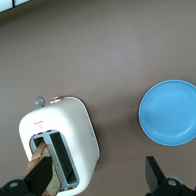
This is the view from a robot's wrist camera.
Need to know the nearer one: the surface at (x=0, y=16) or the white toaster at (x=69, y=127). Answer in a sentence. In the comparison between the surface at (x=0, y=16) and the white toaster at (x=69, y=127), the closer to the camera is the white toaster at (x=69, y=127).
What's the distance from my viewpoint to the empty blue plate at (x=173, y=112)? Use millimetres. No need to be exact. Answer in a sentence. From the lens, the empty blue plate at (x=173, y=112) is about 465 mm away.
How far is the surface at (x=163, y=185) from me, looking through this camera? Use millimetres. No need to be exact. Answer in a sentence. The estimated depth of the surface at (x=163, y=185) from the camera is 98 mm.
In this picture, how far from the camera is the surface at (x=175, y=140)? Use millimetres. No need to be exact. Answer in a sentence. Along the camera's viewing axis, the surface at (x=175, y=140) is 467 mm out.
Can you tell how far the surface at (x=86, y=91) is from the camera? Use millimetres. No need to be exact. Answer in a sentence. The surface at (x=86, y=91) lies at roughly 501 mm from the camera.
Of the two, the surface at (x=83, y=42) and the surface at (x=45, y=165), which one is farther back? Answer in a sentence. Between the surface at (x=83, y=42) and the surface at (x=45, y=165), the more distant from the lens is the surface at (x=83, y=42).
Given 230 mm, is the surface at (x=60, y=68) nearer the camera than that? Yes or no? No.
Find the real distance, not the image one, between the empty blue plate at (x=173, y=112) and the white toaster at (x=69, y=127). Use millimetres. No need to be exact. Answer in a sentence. Going straight from the empty blue plate at (x=173, y=112) to the white toaster at (x=69, y=127) covers 313 mm.
